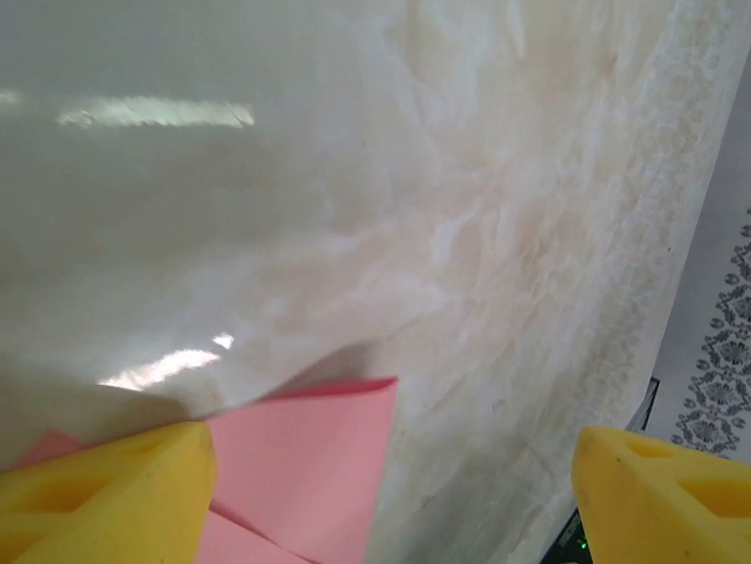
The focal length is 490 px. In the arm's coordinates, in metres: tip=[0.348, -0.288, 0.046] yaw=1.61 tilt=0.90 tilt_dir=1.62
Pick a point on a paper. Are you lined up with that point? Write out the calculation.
Paper: pixel (300, 457)
Going straight down, the gripper lands at: (289, 384)
Error right in the image: about -0.001 m
Error up in the image: about -0.021 m
Image right, in the arm's axes = (cos(yaw), sin(yaw)) = (cos(1.61), sin(1.61)) = (-0.039, 0.999)
Image up, in the arm's axes = (-sin(yaw), cos(yaw)) = (-0.999, -0.039)
Move = error right * image right + error up * image up = -0.001 * (-0.039, 0.999) + (-0.021) * (-0.999, -0.039) = (0.021, 0.000) m
New position = tip + move = (0.348, -0.288) + (0.021, 0.000) = (0.369, -0.288) m
Distance to move = sqrt(0.021^2 + 0.000^2) = 0.021 m
Lined up (within 0.02 m)? 0.021 >= 0.02, so no
